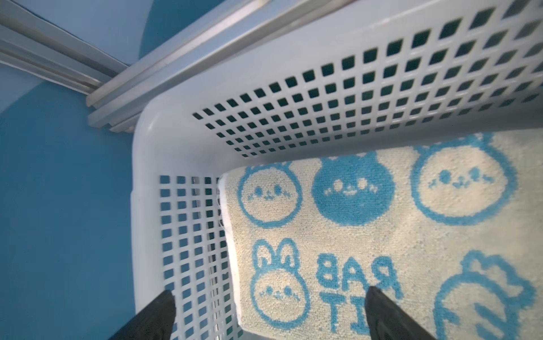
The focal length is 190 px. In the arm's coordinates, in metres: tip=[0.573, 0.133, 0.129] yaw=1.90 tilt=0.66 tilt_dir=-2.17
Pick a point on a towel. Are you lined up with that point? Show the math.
Towel: pixel (421, 222)
Spot straight below the gripper: (305, 242)
Offset right in the picture ≈ 0.083 m
Offset up in the picture ≈ 0.021 m
Picture right, in the arm's axes = (cos(yaw), sin(yaw)) = (cos(1.90), sin(1.90)) = (-0.323, 0.946)
Picture up, in the arm's axes = (-sin(yaw), cos(yaw)) = (-0.946, -0.323)
Move = offset right · picture right + offset up · picture up = 0.083 · (-0.323, 0.946) + 0.021 · (-0.946, -0.323) = (-0.047, 0.072) m
Goal = tip + move = (0.573, 0.133) + (-0.047, 0.072) = (0.526, 0.205) m
Distance to move = √((-0.047)² + 0.072²) = 0.086 m
Lined up (within 0.02 m)? 0.086 ≥ 0.02, so no
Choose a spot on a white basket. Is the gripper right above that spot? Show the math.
White basket: pixel (419, 92)
Spot straight below the gripper: (305, 242)
Offset right in the picture ≈ 0.082 m
Offset up in the picture ≈ 0.104 m
Picture right, in the arm's axes = (cos(yaw), sin(yaw)) = (cos(1.90), sin(1.90)) = (-0.323, 0.946)
Picture up, in the arm's axes = (-sin(yaw), cos(yaw)) = (-0.946, -0.323)
Move = offset right · picture right + offset up · picture up = 0.082 · (-0.323, 0.946) + 0.104 · (-0.946, -0.323) = (-0.125, 0.044) m
Goal = tip + move = (0.573, 0.133) + (-0.125, 0.044) = (0.448, 0.177) m
Distance to move = √((-0.125)² + 0.044²) = 0.133 m
Lined up (within 0.02 m)? 0.133 ≥ 0.02, so no
